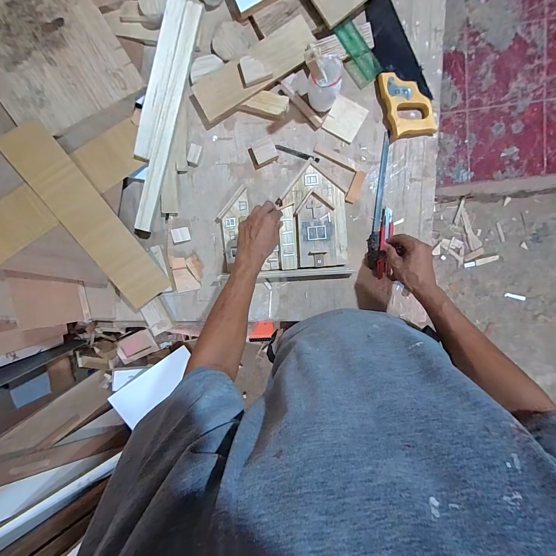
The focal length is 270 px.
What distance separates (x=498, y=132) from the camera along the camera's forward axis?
1.159 m

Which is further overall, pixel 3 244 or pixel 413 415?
pixel 3 244

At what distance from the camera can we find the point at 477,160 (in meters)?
1.170

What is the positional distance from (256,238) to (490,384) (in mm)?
430

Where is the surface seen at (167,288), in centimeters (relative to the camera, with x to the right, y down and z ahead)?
(-27.5, 2.7, 67.4)

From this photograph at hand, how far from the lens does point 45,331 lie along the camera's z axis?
1.323 meters

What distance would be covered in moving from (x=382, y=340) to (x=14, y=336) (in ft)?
5.124

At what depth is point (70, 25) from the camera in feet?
1.886

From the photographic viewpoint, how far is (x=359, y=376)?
314 mm

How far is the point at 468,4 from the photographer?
1.128 metres

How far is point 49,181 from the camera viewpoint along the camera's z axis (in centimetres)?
58.8

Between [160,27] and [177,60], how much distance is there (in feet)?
0.209

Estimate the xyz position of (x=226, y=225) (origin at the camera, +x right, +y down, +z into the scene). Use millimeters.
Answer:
(-122, -125, 649)

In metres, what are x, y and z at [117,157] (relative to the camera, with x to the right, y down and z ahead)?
(-0.358, -0.268, 0.606)

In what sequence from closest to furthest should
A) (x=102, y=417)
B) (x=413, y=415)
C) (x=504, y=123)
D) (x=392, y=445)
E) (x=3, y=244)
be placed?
(x=392, y=445) → (x=413, y=415) → (x=3, y=244) → (x=504, y=123) → (x=102, y=417)

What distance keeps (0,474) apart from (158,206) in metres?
1.362

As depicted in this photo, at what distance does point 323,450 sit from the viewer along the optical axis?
215 millimetres

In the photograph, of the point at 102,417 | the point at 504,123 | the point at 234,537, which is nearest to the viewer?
the point at 234,537

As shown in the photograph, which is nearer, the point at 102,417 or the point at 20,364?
the point at 20,364

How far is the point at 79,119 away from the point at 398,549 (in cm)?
82.0

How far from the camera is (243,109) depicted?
0.623 m

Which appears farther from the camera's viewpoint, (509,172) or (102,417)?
(102,417)

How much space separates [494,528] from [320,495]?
0.335ft
